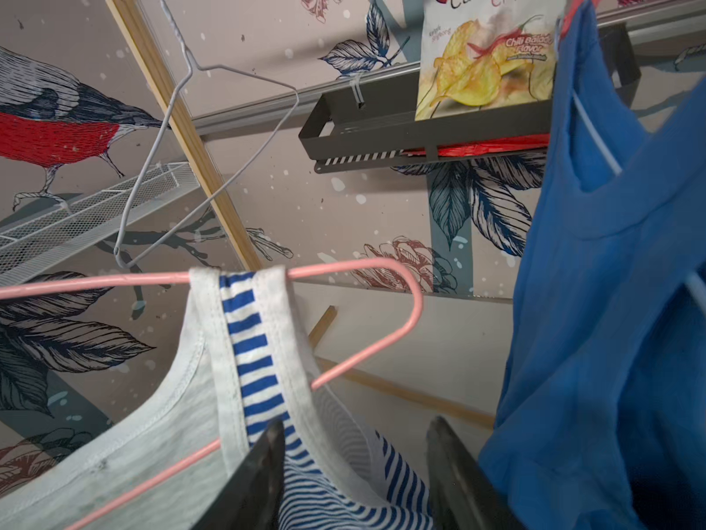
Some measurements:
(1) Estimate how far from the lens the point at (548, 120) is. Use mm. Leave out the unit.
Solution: 311
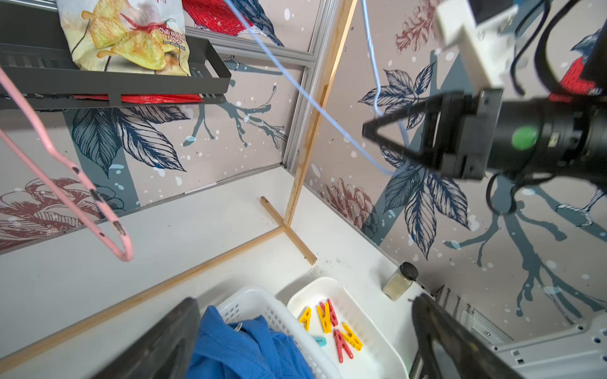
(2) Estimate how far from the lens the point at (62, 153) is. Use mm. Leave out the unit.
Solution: 456
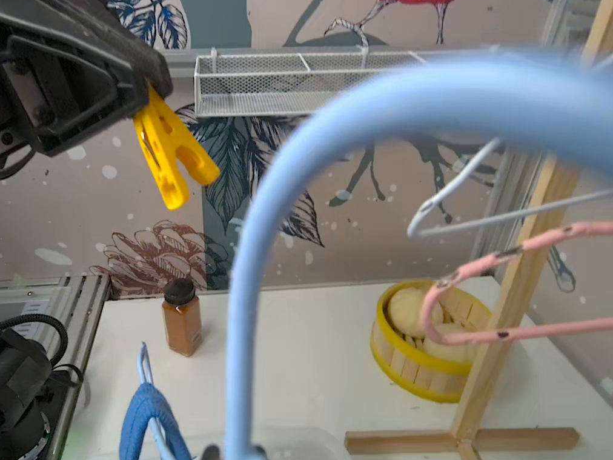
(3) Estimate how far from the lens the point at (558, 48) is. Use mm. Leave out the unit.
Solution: 681
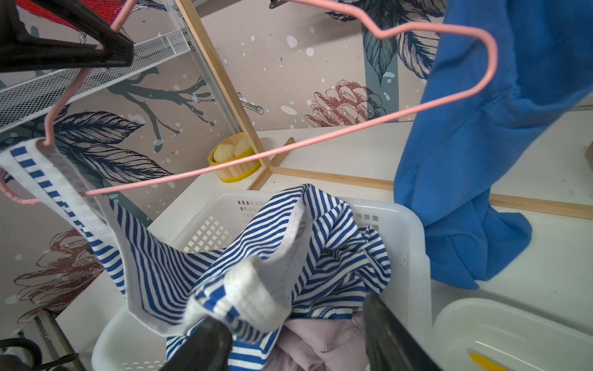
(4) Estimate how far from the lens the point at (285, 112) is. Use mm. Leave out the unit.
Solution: 774
